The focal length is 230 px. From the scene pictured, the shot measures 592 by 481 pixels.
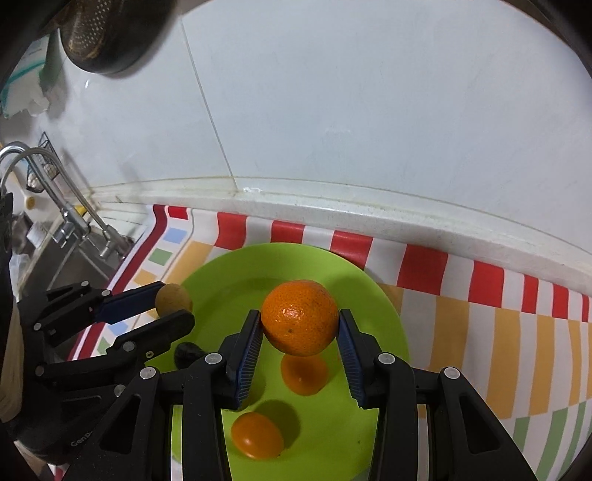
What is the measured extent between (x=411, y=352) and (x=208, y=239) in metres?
0.246

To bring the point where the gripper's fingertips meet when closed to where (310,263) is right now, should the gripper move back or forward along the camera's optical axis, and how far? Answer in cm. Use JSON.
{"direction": "forward", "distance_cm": 6.8}

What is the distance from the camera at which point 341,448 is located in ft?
0.352

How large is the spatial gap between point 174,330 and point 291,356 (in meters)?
0.076

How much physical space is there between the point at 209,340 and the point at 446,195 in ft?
0.779

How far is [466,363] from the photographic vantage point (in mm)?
134

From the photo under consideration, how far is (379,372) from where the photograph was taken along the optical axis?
72 millimetres

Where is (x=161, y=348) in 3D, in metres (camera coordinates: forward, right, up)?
(0.102, -0.077, -0.052)

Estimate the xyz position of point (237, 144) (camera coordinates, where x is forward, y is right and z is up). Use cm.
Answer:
(19.1, -5.9, 10.4)

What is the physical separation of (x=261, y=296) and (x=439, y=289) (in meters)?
0.161

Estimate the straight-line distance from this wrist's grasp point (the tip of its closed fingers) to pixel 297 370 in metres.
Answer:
0.037

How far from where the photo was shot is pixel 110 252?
270 mm

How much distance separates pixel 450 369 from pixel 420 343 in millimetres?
102

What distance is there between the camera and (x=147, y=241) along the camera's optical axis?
0.936 feet

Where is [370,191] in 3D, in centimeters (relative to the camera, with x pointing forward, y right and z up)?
(18.7, 6.2, 5.5)

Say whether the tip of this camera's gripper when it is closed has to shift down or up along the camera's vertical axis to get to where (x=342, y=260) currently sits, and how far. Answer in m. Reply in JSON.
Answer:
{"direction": "up", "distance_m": 0.032}

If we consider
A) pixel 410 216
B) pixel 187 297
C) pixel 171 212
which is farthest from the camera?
pixel 171 212

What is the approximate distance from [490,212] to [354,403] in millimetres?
193

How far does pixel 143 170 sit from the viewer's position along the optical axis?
0.264 metres

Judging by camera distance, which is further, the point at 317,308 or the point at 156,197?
the point at 156,197

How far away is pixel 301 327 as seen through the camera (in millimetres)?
101

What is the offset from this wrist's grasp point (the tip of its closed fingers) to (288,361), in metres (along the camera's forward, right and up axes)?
(0.008, -0.008, -0.033)

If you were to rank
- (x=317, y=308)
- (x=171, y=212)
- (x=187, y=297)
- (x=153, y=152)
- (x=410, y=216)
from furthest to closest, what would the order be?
(x=171, y=212), (x=153, y=152), (x=410, y=216), (x=187, y=297), (x=317, y=308)

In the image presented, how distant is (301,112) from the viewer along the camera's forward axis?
0.488 feet

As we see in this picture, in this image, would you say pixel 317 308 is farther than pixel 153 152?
No

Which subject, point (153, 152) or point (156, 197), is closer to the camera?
point (153, 152)

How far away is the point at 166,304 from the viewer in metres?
0.128
